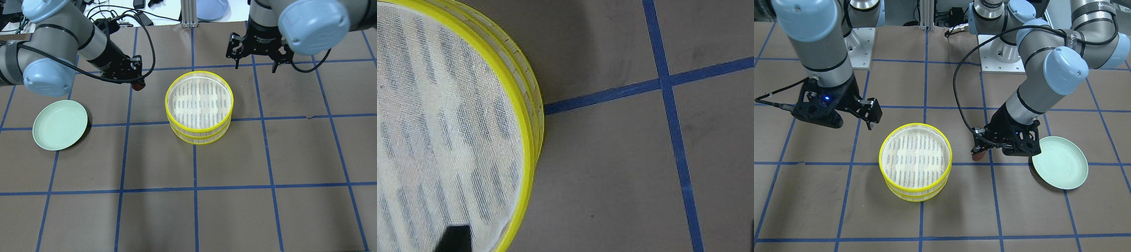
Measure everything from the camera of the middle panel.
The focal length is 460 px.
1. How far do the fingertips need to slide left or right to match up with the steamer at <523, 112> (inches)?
Left: 1.8in.
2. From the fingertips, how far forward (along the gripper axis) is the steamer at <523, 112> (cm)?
13.4cm.
